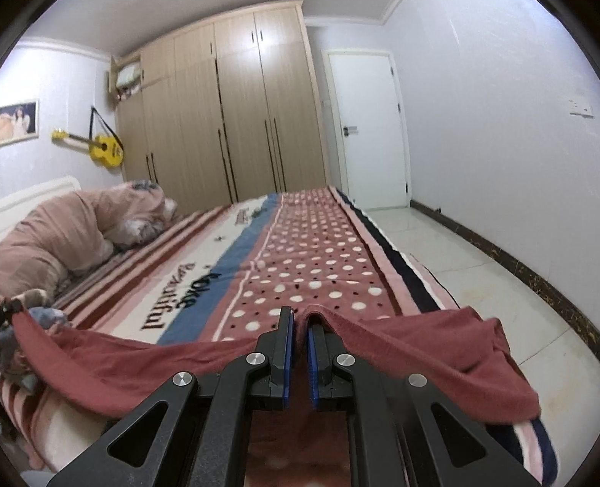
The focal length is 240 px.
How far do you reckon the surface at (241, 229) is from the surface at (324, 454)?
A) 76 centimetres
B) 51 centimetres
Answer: A)
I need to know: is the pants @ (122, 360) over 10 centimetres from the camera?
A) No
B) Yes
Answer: B)
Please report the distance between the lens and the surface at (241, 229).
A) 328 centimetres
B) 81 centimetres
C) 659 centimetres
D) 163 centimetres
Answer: B)
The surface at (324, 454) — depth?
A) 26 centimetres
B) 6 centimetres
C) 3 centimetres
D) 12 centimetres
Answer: D)
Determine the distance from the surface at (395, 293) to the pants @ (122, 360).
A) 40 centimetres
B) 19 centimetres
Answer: A)
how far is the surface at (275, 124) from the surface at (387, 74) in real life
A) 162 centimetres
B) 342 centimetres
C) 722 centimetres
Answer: A)
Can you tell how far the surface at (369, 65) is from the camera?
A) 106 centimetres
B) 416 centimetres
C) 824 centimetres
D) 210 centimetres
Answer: D)
